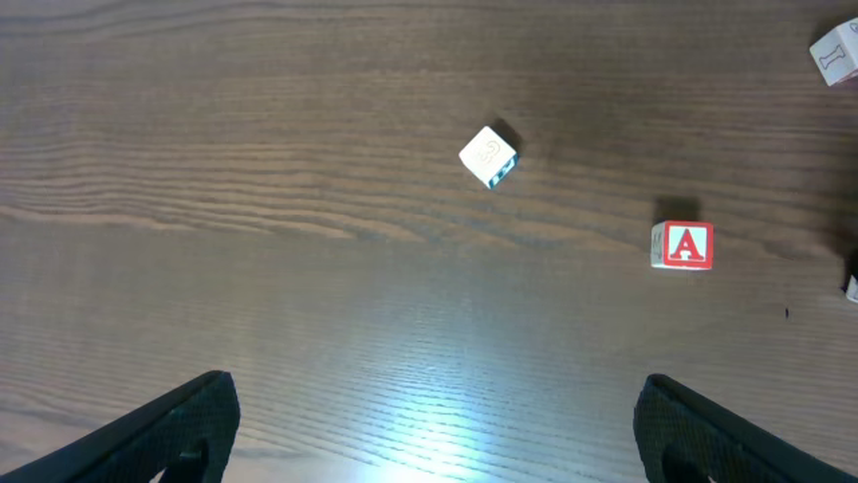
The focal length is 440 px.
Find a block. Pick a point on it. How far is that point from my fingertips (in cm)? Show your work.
Where the fingertips would meet: pixel (427, 396), depth ~ 9.5 cm
Block: pixel (684, 239), depth ~ 28.1 cm
Forward = object depth - fingertip depth = 28.1 - 9.5 = 18.6 cm
Right of the fingertips ~ 16.5 cm
Down from the fingertips ~ -3.6 cm
Distance = sqrt(forward**2 + right**2 + down**2) = sqrt(18.6**2 + 16.5**2 + (-3.6)**2) = 25.1 cm
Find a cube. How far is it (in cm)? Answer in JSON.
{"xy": [835, 47], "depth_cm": 28.1}
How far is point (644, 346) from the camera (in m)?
0.310
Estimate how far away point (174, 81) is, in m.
0.418
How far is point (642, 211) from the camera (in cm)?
31.7
